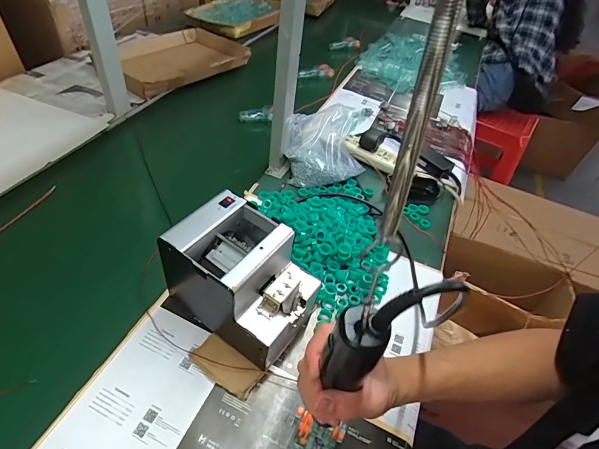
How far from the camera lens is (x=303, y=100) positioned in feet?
4.105

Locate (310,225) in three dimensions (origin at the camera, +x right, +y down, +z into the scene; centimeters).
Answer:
(2.0, 0.1, 66.0)

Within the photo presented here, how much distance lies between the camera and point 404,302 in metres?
0.235

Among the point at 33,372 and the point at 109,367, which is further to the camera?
the point at 33,372

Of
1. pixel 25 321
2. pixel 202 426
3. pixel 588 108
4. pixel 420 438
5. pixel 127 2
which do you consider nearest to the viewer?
pixel 202 426

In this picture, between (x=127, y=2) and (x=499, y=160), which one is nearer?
(x=127, y=2)

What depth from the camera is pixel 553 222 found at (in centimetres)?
145.8

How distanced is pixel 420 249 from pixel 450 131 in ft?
1.644

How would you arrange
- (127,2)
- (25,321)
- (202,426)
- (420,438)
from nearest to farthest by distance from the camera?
(202,426) → (420,438) → (25,321) → (127,2)

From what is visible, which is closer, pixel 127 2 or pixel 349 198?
pixel 349 198

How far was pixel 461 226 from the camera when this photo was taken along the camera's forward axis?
1.252m

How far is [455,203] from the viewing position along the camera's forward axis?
2.727 feet

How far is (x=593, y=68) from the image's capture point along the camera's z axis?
216.6 centimetres

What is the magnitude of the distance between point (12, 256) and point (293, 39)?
2.183ft

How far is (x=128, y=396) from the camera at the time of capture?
45.4 cm

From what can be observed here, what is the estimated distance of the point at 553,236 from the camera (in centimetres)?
132.3

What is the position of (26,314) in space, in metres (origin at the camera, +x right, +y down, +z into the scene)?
(-0.551, 0.181, 0.720)

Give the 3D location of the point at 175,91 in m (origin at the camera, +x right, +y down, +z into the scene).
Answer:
(-0.362, -0.387, 1.061)

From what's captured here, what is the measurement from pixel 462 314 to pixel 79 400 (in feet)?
3.055

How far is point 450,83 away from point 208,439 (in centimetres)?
126.3

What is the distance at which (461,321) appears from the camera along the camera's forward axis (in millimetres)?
1053

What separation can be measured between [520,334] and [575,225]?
1.305 metres

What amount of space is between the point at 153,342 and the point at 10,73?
41.10 inches
